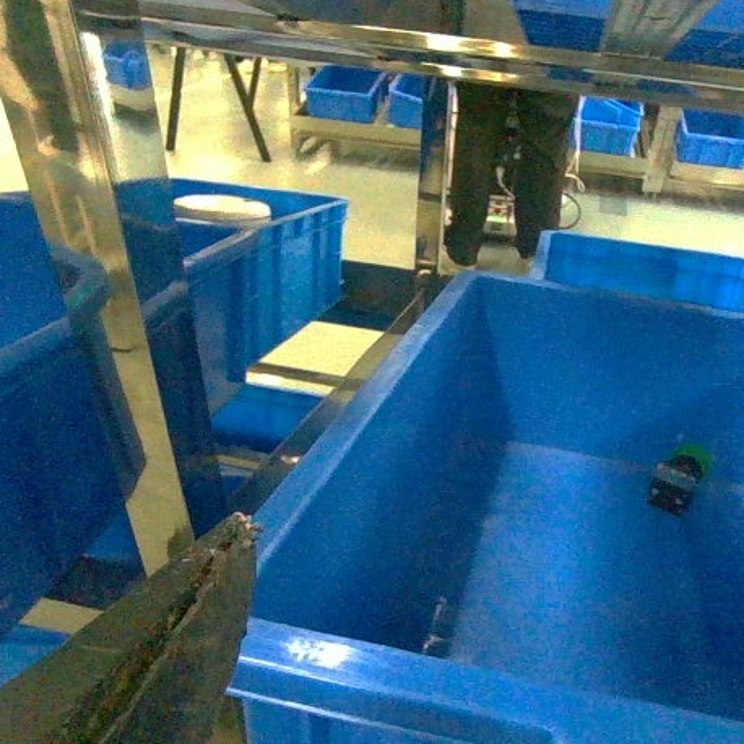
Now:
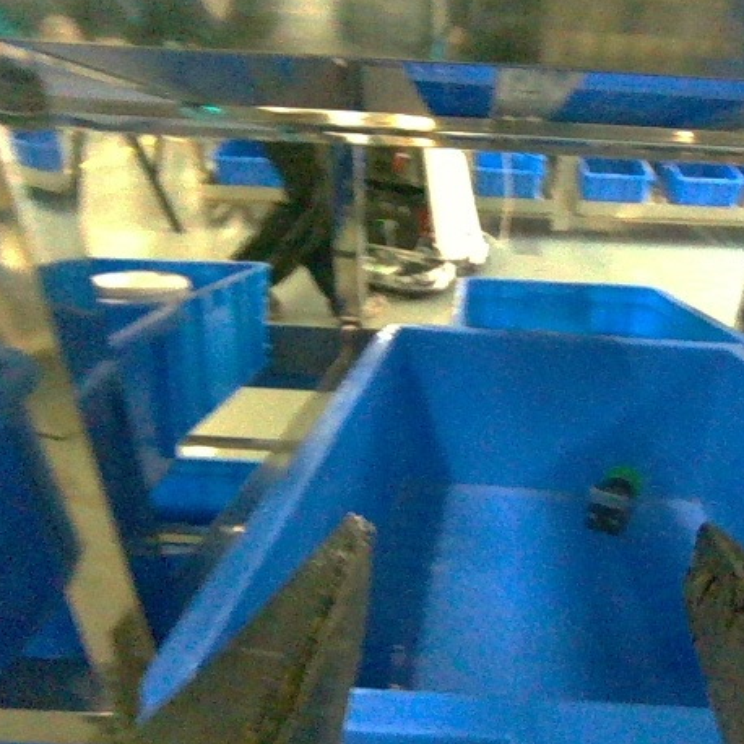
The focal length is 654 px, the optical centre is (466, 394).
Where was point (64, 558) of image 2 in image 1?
[124, 469]
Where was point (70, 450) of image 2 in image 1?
[136, 366]
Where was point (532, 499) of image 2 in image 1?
[593, 467]
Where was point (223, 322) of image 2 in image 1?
[300, 253]
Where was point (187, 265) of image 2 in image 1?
[271, 194]
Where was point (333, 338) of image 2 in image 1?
[409, 280]
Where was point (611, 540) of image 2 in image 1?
[673, 519]
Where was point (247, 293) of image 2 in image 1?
[327, 226]
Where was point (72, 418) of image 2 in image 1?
[139, 334]
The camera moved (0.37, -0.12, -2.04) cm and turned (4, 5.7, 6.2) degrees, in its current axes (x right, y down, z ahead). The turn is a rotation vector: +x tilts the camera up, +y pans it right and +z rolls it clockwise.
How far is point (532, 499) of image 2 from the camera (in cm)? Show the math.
Match in image 1: (593, 467)
Lens distortion: small
Corrected for the turn = (593, 467) rotated by (-4, -5.7, -6.2) degrees = (537, 502)
Parallax in x = 537 - 532 = 5 px, too small to triangulate
Depth ≈ 66.5 cm
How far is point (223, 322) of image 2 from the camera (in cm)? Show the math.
Match in image 1: (300, 253)
Lens distortion: small
Corrected for the turn = (300, 253) rotated by (-4, -5.7, -6.2) degrees = (219, 319)
Parallax in x = 219 - 223 = -4 px, too small to triangulate
Depth ≈ 88.4 cm
